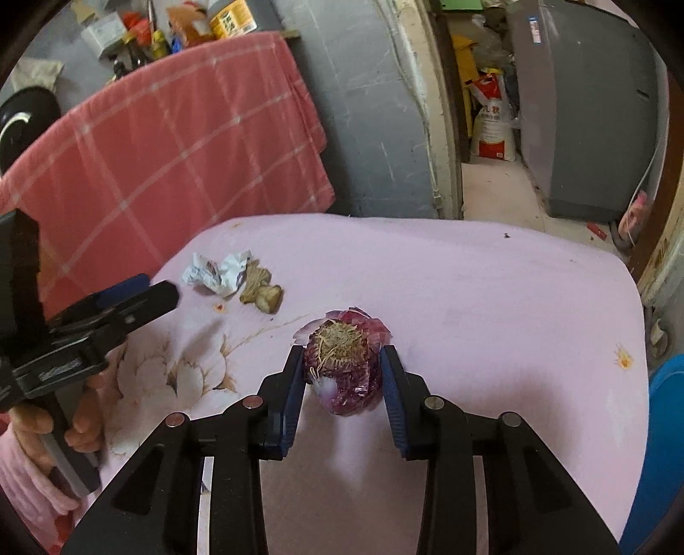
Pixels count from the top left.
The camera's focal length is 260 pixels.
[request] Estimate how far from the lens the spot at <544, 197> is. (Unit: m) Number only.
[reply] 0.74
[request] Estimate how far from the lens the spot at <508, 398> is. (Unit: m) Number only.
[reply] 0.09
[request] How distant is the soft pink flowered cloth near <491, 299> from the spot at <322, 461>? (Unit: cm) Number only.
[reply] 11
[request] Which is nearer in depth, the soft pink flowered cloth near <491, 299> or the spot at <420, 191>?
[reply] soft pink flowered cloth near <491, 299>
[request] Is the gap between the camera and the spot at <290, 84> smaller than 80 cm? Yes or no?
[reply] Yes
